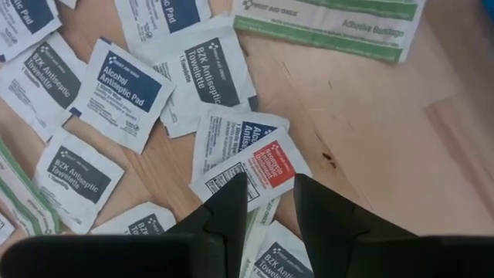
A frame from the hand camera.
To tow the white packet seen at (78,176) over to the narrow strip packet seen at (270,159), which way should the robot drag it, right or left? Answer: Right.
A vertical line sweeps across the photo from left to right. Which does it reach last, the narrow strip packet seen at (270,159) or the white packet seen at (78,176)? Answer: The narrow strip packet.
